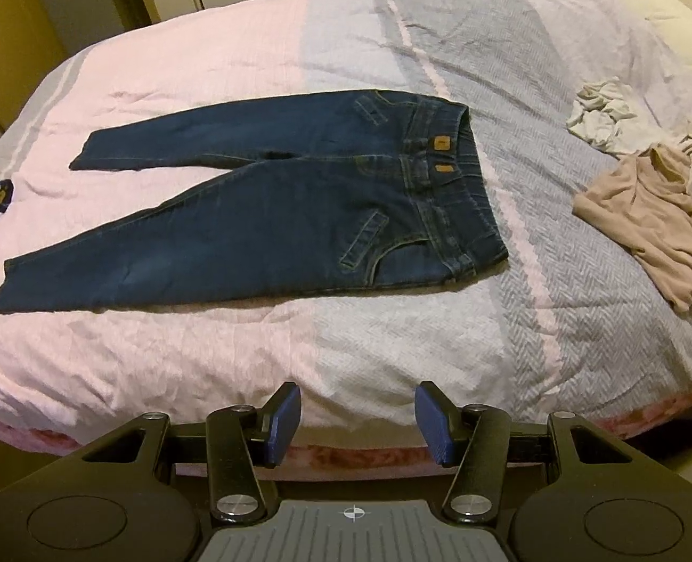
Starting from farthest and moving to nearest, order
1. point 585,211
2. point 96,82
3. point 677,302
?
point 96,82 > point 585,211 > point 677,302

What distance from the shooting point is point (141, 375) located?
0.440 metres

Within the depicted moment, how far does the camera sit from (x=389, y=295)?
0.456 m

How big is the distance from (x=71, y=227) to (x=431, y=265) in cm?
64.7

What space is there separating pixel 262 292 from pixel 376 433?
0.214m

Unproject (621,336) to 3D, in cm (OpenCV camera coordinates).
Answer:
(32.1, 6.3, 38.0)

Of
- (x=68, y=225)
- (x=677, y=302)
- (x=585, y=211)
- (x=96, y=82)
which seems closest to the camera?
(x=677, y=302)

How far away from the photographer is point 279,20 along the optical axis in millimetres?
938

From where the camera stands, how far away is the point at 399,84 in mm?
689

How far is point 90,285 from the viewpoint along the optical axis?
521 mm

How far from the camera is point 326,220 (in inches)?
20.25

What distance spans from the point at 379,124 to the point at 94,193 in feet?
1.854

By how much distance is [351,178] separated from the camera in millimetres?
541

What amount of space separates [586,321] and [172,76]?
1035mm

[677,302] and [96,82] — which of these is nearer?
[677,302]

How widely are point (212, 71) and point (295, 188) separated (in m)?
0.549

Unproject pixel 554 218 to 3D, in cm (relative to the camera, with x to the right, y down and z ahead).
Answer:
(27.9, -8.6, 47.9)

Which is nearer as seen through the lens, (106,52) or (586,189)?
(586,189)

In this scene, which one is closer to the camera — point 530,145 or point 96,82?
point 530,145

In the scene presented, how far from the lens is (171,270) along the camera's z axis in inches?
20.04

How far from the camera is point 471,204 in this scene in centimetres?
49.6

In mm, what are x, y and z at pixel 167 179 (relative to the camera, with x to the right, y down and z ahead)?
(-313, -178, 633)

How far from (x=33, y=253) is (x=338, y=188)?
59.4 cm
